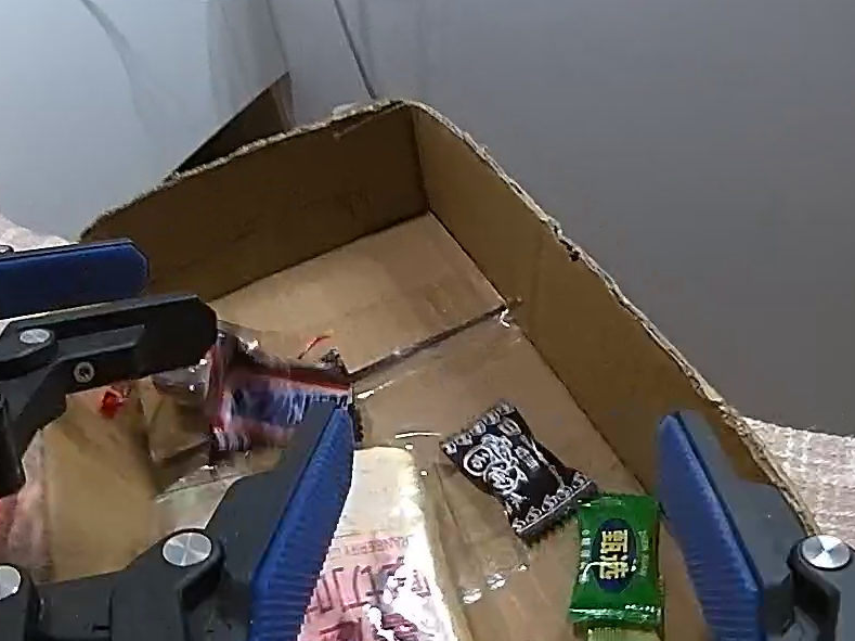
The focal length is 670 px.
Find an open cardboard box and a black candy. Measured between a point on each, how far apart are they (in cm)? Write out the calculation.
Open cardboard box: at (561, 281), depth: about 21.3 cm
Black candy: at (518, 465), depth: about 20.4 cm
Offset across the image: about 6.0 cm
Depth offset = 21.3 - 20.4 = 0.9 cm
Straight-line distance = sqrt(offset across the image^2 + depth offset^2) = sqrt(6.0^2 + 0.9^2) = 6.1 cm
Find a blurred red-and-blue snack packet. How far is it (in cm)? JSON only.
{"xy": [258, 395], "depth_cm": 19.5}
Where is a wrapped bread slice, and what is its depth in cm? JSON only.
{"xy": [377, 639], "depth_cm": 13.9}
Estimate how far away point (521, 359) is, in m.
0.247
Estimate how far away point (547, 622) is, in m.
0.171
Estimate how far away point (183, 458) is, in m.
0.221
